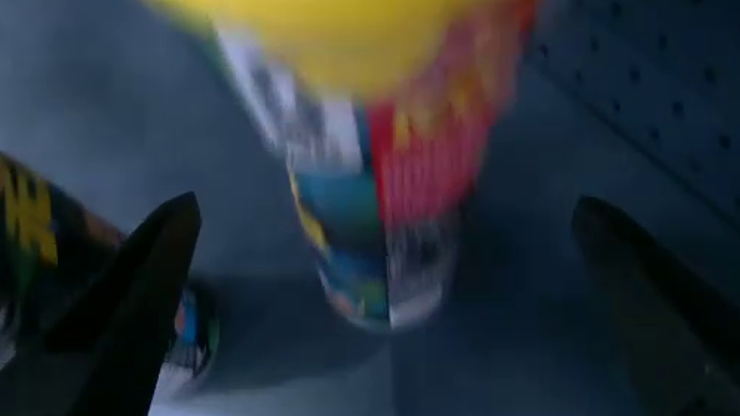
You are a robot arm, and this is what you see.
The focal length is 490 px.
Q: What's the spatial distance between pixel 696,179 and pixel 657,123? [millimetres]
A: 33 millimetres
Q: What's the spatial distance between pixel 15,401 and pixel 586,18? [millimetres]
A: 262 millimetres
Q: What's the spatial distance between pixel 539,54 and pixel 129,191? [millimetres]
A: 241 millimetres
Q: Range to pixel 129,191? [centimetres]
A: 26.5 centimetres
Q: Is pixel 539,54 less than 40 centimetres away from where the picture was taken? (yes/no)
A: Yes
